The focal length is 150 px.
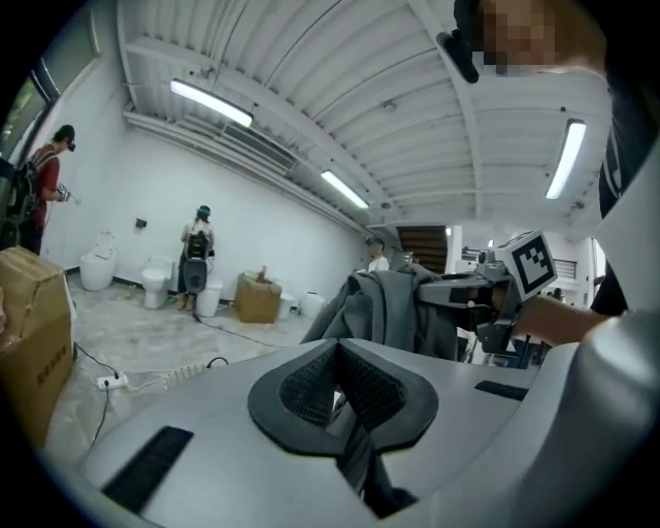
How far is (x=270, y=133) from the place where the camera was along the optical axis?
186.1cm

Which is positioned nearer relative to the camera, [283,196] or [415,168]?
[415,168]

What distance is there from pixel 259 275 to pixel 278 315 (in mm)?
816

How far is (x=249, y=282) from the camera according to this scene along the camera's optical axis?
220.2cm

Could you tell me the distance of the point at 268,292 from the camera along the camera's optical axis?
7.622 ft

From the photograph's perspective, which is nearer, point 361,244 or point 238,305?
point 238,305

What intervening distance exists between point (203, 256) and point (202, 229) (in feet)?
1.204

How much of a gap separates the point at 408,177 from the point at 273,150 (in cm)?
220.3

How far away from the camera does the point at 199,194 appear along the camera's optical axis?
6.608 ft

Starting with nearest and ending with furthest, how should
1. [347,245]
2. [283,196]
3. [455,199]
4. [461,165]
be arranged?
[461,165] → [455,199] → [283,196] → [347,245]

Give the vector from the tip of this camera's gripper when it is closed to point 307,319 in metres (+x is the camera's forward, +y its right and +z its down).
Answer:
(3.076, -0.599, 1.122)

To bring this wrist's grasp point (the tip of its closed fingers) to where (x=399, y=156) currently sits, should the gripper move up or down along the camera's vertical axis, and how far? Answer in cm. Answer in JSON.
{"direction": "up", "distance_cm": 157.9}

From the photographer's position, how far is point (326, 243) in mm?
4015

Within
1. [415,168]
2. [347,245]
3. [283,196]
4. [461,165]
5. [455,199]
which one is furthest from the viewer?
[347,245]

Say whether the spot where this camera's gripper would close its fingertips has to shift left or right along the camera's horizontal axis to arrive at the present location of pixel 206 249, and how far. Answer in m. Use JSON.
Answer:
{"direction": "left", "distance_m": 1.745}

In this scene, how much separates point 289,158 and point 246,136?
74.7cm

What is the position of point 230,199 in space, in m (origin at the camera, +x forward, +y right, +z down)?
(2.388, -1.894, -1.164)

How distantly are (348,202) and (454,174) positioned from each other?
233.5cm

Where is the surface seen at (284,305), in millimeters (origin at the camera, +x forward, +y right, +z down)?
(2747, -949, 772)

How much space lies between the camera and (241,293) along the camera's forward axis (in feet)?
7.577

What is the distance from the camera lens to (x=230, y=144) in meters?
1.797

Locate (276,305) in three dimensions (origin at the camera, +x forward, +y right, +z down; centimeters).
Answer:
(244.6, -97.1, 69.3)

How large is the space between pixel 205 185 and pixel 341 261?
11.989ft

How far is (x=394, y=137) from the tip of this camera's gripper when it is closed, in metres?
2.323

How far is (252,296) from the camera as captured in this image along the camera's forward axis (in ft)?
7.034

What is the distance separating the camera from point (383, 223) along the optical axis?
12.479 ft
